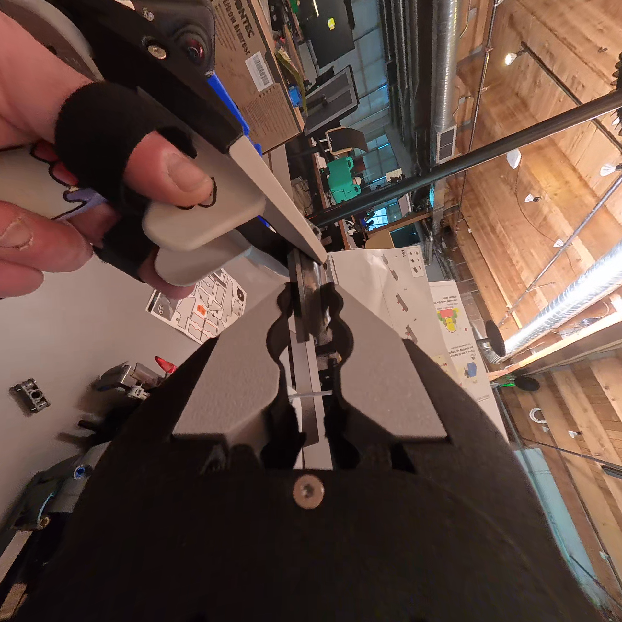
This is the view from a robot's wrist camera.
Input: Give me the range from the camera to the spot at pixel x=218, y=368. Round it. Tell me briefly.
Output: Depth: 8 centimeters.
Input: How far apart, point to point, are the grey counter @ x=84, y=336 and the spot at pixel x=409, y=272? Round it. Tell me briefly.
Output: 45 centimeters or so.
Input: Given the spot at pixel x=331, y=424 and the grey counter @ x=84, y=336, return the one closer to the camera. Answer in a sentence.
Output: Pretty sure it's the grey counter @ x=84, y=336.
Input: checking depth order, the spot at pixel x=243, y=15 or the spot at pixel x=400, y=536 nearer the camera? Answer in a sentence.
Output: The nearer one is the spot at pixel x=400, y=536.
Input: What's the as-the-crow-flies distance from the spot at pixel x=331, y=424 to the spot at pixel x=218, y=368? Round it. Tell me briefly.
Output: About 105 centimeters, straight-line.
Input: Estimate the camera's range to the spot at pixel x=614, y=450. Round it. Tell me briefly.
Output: About 388 centimeters from the camera.
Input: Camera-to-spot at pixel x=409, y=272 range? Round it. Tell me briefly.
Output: About 47 centimeters from the camera.
